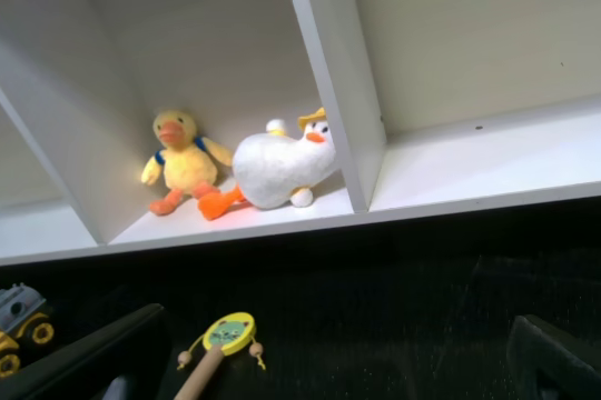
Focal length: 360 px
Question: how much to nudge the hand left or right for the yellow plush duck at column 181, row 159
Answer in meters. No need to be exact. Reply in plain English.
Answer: 0.20m left, approximately.

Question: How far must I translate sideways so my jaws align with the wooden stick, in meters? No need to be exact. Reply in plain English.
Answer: Probably 0.12m left.

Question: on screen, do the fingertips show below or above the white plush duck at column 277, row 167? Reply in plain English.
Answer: The fingertips appear below the white plush duck at column 277, row 167 in the image.

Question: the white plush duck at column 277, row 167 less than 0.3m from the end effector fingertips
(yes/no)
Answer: Yes

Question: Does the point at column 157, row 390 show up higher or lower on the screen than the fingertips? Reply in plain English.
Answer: In the image, the point at column 157, row 390 appears lower than the fingertips.

